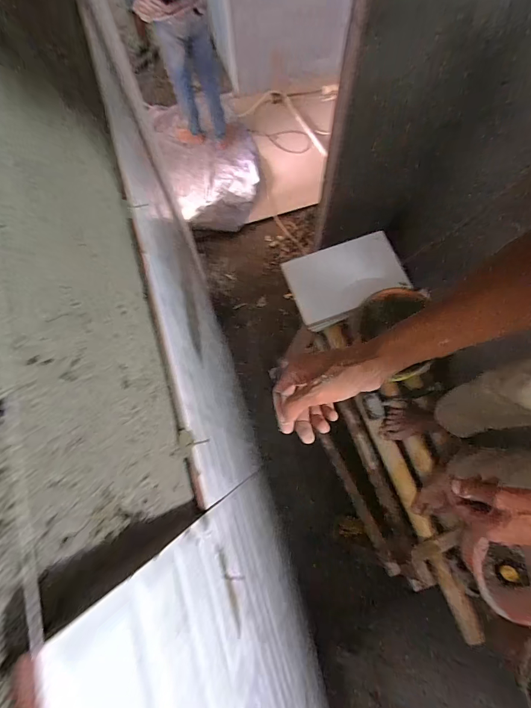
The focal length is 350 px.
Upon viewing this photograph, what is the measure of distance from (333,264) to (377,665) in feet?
4.40

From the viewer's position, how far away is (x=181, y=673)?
6.70 inches

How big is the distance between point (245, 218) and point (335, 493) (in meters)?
1.77

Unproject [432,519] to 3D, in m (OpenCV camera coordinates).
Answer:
(0.507, 0.502, 1.060)

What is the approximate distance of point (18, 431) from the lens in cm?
13.1

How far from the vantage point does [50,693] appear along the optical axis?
9.2 cm

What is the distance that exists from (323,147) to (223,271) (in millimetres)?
1231

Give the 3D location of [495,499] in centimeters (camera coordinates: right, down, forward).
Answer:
(28.8, 18.2, 43.7)

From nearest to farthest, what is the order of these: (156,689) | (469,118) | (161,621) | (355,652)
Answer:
(156,689) < (161,621) < (469,118) < (355,652)

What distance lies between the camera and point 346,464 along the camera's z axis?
4.301 ft

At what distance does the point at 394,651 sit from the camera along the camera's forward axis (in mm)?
1141

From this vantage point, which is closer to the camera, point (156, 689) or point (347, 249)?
point (156, 689)

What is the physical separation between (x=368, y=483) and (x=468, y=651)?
1.766ft

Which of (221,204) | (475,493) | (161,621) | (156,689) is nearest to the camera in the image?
(156,689)

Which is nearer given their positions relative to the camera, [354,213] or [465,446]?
[465,446]

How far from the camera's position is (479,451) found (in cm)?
94.9

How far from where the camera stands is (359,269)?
4.088 ft

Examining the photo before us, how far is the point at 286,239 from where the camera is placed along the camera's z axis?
92.86 inches

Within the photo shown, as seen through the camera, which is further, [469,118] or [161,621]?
[469,118]

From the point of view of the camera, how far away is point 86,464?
17.1 centimetres

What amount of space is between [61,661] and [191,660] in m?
0.12

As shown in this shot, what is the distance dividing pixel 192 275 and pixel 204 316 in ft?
0.85

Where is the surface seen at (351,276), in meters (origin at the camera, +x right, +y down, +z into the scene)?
(0.309, -0.279, 1.248)
